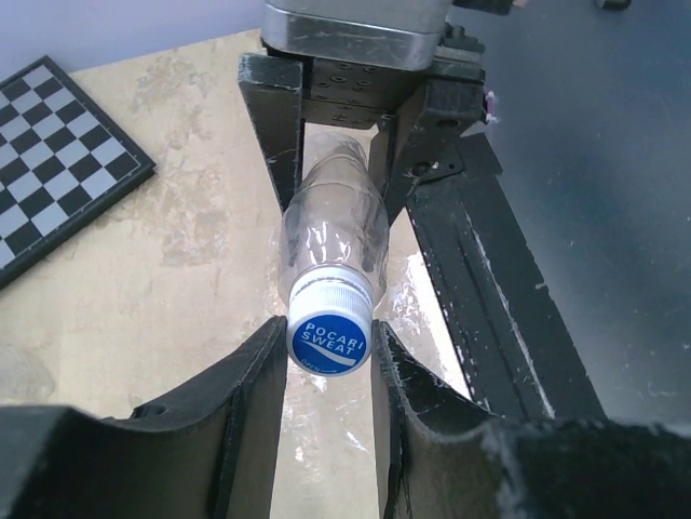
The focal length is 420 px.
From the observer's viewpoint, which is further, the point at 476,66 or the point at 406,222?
the point at 406,222

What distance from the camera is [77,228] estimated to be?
20.30 inches

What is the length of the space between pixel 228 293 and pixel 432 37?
41.7 centimetres

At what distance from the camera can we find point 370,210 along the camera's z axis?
0.18 m

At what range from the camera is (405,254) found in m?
0.47

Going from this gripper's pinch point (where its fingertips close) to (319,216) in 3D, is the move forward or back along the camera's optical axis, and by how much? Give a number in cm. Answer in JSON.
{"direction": "forward", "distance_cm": 2.6}

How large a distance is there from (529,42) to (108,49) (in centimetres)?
63.7

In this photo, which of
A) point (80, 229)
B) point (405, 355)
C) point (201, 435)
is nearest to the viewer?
point (201, 435)

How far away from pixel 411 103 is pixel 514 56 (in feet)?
1.69

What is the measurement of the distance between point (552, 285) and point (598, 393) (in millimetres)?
111

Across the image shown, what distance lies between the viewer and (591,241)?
454mm

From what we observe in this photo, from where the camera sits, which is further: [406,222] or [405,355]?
[406,222]

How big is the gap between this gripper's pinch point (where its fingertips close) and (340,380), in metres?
0.29

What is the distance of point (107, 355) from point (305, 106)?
0.40m

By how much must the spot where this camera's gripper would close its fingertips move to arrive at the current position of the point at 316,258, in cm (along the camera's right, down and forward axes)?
(-0.5, -2.6, 1.4)

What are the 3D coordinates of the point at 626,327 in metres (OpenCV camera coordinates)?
(0.272, 0.064, 0.413)

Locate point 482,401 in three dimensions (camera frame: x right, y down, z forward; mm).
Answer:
(123, 132, 399)

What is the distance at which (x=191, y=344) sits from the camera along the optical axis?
45.1 centimetres

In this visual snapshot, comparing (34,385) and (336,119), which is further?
(34,385)

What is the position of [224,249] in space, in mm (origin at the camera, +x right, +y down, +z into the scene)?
(-152, -16, 497)

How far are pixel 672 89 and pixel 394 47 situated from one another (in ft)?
2.01

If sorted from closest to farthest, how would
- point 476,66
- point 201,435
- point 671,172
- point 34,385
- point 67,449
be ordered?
point 67,449
point 201,435
point 476,66
point 34,385
point 671,172

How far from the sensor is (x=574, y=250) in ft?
1.48

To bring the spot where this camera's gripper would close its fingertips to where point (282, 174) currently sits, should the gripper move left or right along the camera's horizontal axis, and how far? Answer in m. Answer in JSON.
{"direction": "left", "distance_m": 0.023}

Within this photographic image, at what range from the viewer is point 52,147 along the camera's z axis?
561 mm

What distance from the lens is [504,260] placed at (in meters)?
0.45

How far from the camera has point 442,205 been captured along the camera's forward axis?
0.49m
